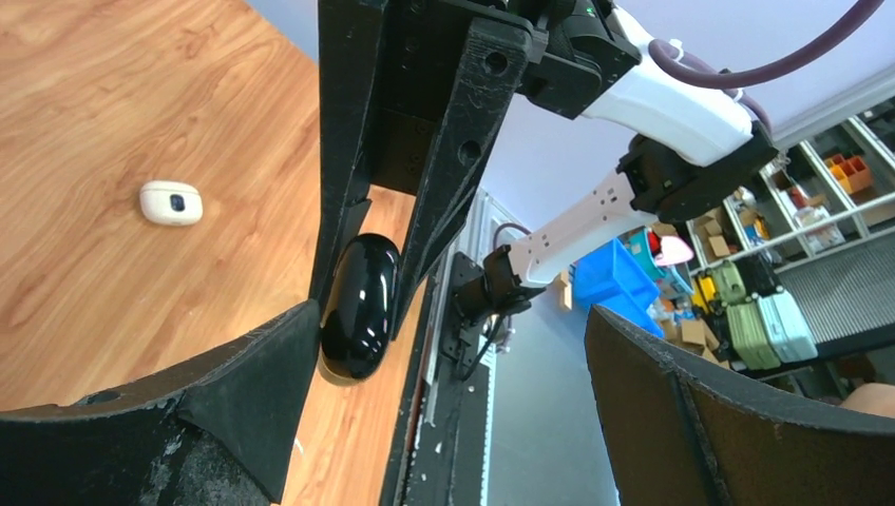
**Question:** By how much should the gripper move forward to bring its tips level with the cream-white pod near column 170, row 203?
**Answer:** About 0.236 m, forward only.

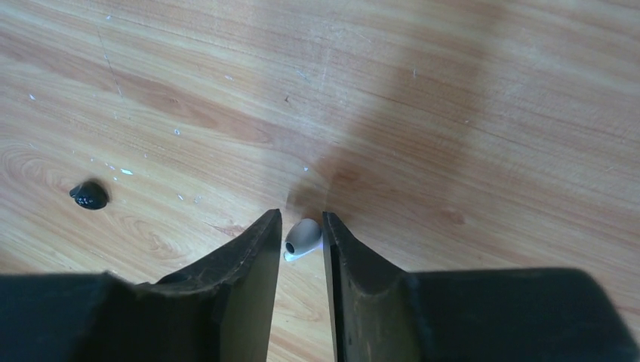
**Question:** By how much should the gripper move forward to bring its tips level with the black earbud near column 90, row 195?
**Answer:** About 0.036 m, forward only.

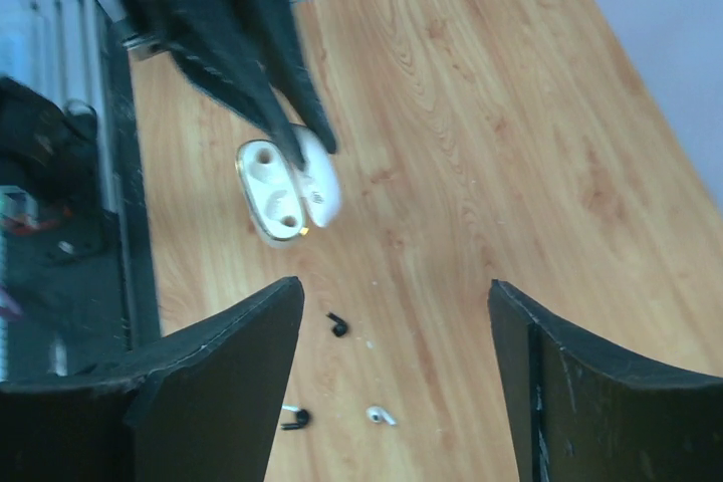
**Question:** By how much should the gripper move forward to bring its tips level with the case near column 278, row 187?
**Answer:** About 0.068 m, forward only.

